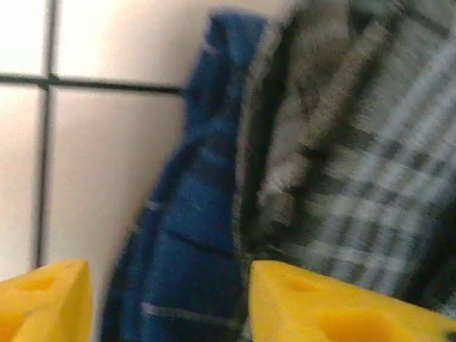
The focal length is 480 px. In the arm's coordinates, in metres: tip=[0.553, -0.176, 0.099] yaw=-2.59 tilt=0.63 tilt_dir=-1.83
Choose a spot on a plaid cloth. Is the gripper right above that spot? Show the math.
Plaid cloth: at (177, 281)
Where the gripper would land: (56, 198)
Gap right in the image ≈ 0.028 m
Gap up in the image ≈ -0.022 m
Image right, in the arm's axes = (cos(yaw), sin(yaw)) = (cos(-2.59), sin(-2.59)) = (-0.852, -0.524)
Image up, in the arm's axes = (-sin(yaw), cos(yaw)) = (0.524, -0.852)
Move = gap right × image right + gap up × image up = 0.028 × (-0.852, -0.524) + (-0.022) × (0.524, -0.852) = (-0.035, 0.004) m
Target = tip + move = (0.553, -0.176) + (-0.035, 0.004) = (0.518, -0.172) m
Distance to move = √((-0.035)² + 0.004²) = 0.035 m
Lined up (within 0.02 m)? 0.035 ≥ 0.02, so no
